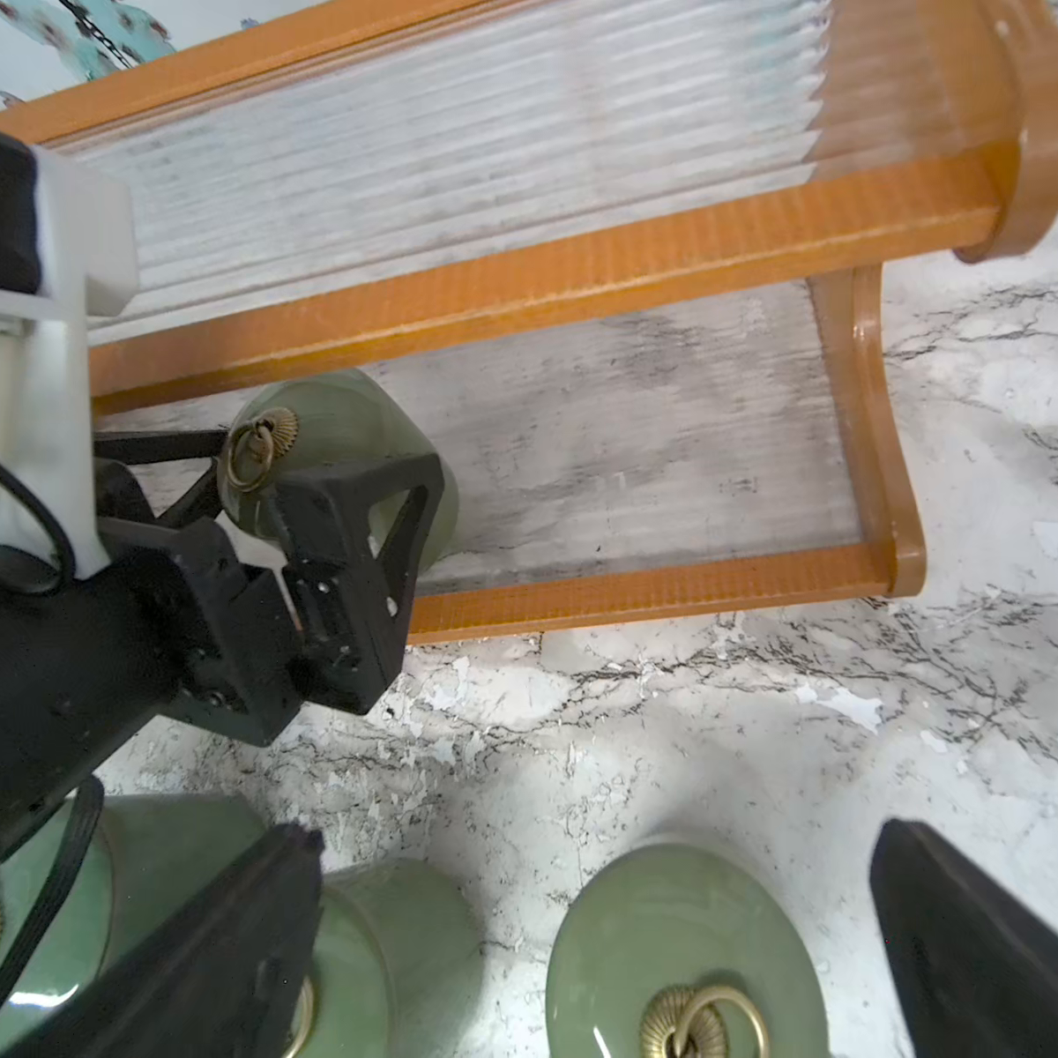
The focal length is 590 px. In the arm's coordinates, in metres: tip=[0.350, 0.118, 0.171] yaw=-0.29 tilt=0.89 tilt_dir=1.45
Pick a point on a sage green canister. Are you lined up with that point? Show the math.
Sage green canister: pixel (316, 420)
Where the gripper would land if lowered straight down: (667, 825)
Error right in the image ≈ -0.115 m
Error up in the image ≈ 0.130 m
Image right, in the arm's axes = (cos(yaw), sin(yaw)) = (cos(-0.29), sin(-0.29)) = (0.958, -0.286)
Image up, in the arm's axes = (-sin(yaw), cos(yaw)) = (0.286, 0.958)
Move = error right × image right + error up × image up = -0.115 × (0.958, -0.286) + 0.130 × (0.286, 0.958) = (-0.073, 0.157) m
Goal = tip + move = (0.350, 0.118) + (-0.073, 0.157) = (0.277, 0.275) m
Length of the move = √((-0.073)² + 0.157²) = 0.173 m
Lined up (within 0.02 m)? 0.173 ≥ 0.02, so no
